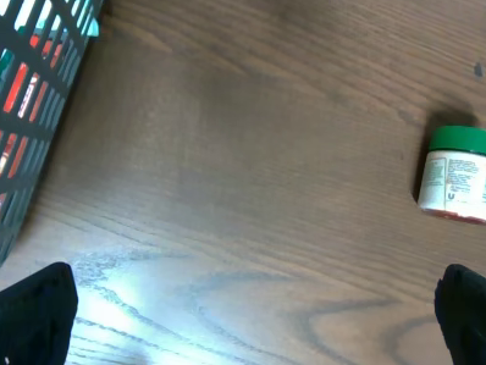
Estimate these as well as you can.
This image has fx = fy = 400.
1. Find the distance between the jar and the camera.
A: 36.0 centimeters
B: 64.1 centimeters
A: 36.0 centimeters
2. How far across, left or right, is the jar from the jaws?
A: left: 19.2 centimeters
B: right: 19.2 centimeters
B: right: 19.2 centimeters
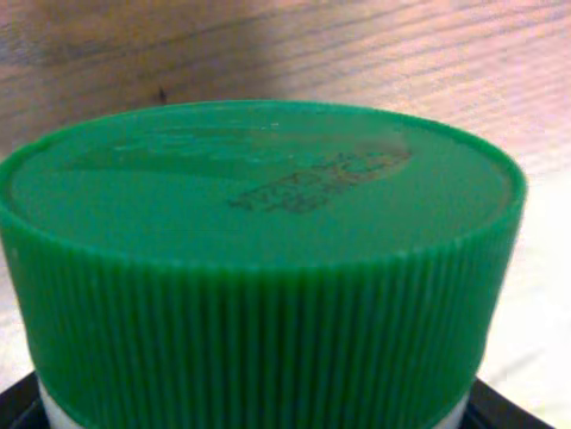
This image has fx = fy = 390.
3. Find the distance between the green ribbed-cap Knorr jar and the camera.
A: 3.3 centimeters
B: 2.1 centimeters
C: 5.3 centimeters
C: 5.3 centimeters
4. How far across, left or right, is the green ribbed-cap Knorr jar from the jaws (cm)?
Right: 0.8 centimeters.
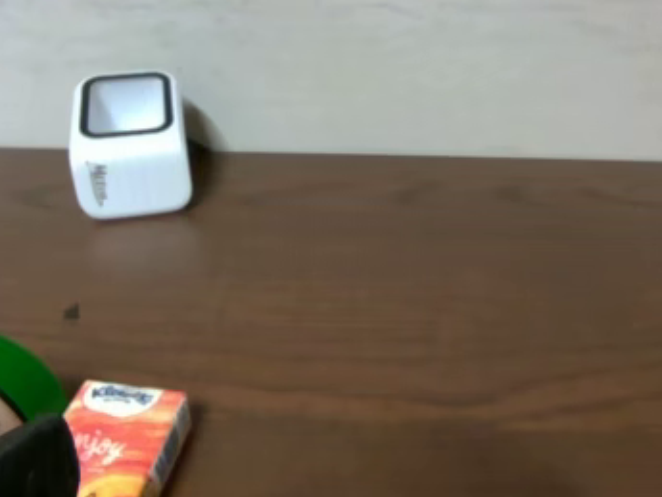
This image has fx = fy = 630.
5. Find the distance between the orange box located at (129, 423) and the camera.
A: 47.4 centimeters
B: 27.9 centimeters
B: 27.9 centimeters
6. How far across, left or right, is the orange box from the jaws?
A: right: 11.5 centimeters
B: left: 11.5 centimeters
B: left: 11.5 centimeters
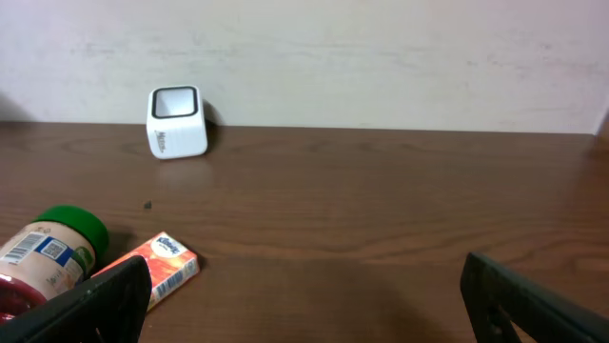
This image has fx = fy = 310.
7. Find the distance between the jar and the camera.
A: 24.0 centimeters
B: 35.4 centimeters
C: 52.3 centimeters
D: 16.3 centimeters
A: 24.0 centimeters
8. How far across, left or right, is the jar from the jaws?
A: left: 19.9 centimeters
B: right: 19.9 centimeters
A: left: 19.9 centimeters
